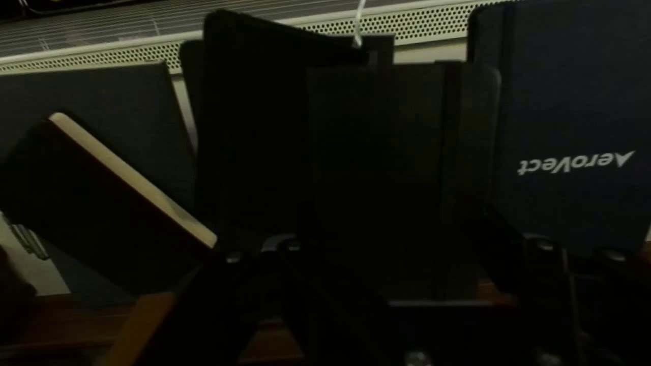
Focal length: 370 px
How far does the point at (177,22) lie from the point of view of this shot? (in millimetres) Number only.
967
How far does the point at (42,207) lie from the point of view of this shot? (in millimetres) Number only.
263
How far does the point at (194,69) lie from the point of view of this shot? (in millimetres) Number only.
225
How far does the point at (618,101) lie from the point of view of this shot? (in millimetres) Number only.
235
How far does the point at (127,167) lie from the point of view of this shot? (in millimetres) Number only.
258
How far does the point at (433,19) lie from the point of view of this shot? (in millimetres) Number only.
399
